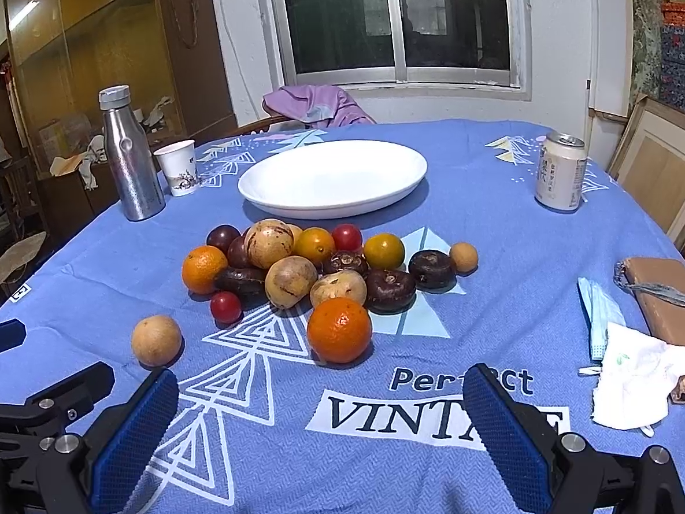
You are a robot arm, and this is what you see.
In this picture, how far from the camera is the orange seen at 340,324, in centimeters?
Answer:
Approximately 23.6 cm.
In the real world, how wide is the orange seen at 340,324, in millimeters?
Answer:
It's about 44 mm across.
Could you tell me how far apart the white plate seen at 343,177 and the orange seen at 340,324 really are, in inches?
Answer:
Estimated: 13.0 in.
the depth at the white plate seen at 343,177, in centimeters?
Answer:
51.7 cm, roughly.
